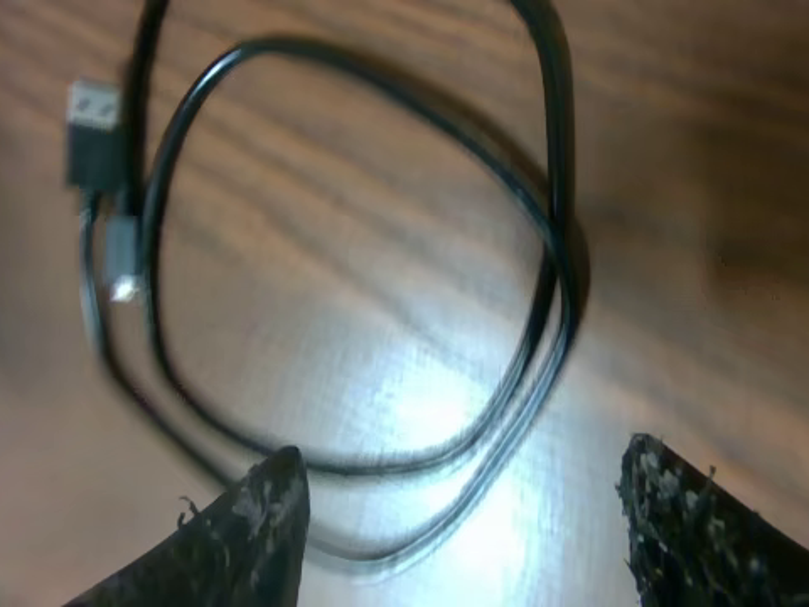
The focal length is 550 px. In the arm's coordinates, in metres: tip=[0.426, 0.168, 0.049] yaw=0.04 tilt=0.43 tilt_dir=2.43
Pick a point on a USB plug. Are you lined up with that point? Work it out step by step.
USB plug: pixel (91, 135)
Where the gripper would land: (517, 403)
Offset right in the picture ≈ -0.142 m
Offset up in the picture ≈ 0.076 m
Picture right, in the arm's axes = (cos(yaw), sin(yaw)) = (cos(0.04), sin(0.04)) = (0.999, 0.040)
Picture up, in the arm's axes = (-sin(yaw), cos(yaw)) = (-0.040, 0.999)
Move = offset right * picture right + offset up * picture up = -0.142 * (0.999, 0.040) + 0.076 * (-0.040, 0.999) = (-0.145, 0.070) m
Target = tip + move = (0.426, 0.168) + (-0.145, 0.070) = (0.281, 0.238) m
Length of the move = sqrt((-0.145)^2 + 0.070^2) = 0.161 m
Lined up (within 0.02 m)? 0.161 >= 0.02, so no
